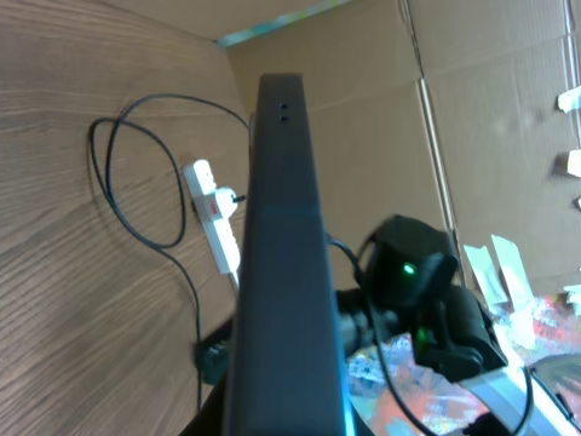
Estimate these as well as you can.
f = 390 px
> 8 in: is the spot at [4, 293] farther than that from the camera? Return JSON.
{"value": true}
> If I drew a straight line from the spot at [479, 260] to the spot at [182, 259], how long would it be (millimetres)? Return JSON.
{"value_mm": 776}
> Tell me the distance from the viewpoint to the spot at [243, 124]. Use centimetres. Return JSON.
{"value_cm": 99.9}
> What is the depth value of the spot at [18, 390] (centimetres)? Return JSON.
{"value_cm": 33.0}
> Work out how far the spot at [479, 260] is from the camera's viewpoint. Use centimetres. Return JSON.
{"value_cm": 101.8}
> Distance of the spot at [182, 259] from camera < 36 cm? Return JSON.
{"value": false}
